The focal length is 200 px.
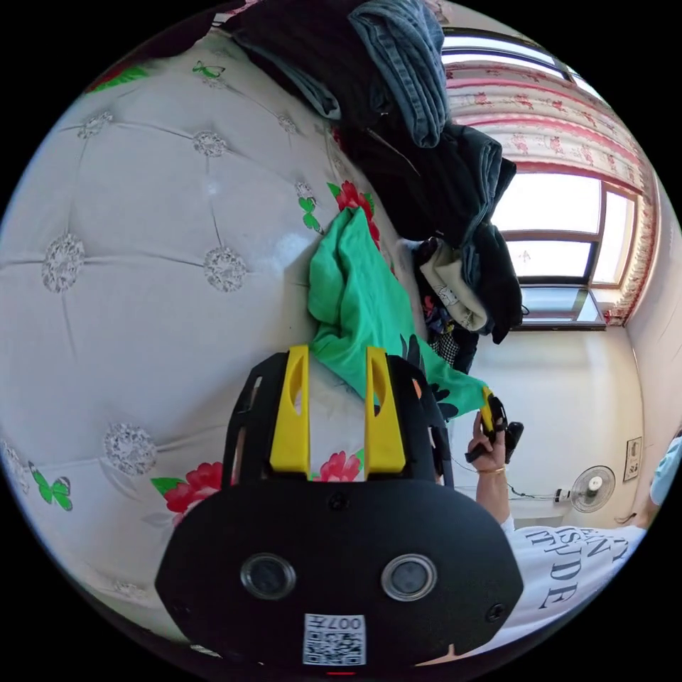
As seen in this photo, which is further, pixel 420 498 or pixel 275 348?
pixel 275 348

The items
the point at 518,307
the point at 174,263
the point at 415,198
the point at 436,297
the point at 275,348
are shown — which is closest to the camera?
the point at 174,263

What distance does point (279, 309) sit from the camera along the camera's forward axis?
0.701 feet

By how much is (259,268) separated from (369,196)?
40.3 cm

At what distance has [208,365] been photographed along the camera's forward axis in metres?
0.15

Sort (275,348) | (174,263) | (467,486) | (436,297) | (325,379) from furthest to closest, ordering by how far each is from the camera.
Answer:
(467,486) > (436,297) > (325,379) > (275,348) > (174,263)

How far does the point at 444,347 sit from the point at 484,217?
22.64 inches

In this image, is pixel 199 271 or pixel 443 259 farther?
pixel 443 259

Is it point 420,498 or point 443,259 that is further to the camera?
point 443,259

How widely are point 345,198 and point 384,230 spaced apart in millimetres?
200

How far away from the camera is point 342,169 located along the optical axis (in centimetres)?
32.1

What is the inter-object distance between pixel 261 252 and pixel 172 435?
194mm

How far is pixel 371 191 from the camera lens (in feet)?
1.42

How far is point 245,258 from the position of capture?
175 mm

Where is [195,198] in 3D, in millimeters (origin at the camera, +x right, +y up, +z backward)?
(-136, 136, -121)

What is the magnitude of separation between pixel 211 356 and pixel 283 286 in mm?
113

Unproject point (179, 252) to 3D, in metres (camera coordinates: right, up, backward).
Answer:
(-0.136, 0.078, -0.120)

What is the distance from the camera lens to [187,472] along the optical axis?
0.389 feet

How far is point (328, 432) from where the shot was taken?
275 mm

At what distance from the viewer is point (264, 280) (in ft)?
0.64

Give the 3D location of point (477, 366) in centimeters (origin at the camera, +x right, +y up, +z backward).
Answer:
(177.2, -25.6, -229.0)

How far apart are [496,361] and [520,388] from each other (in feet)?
1.58

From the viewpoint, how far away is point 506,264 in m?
0.49
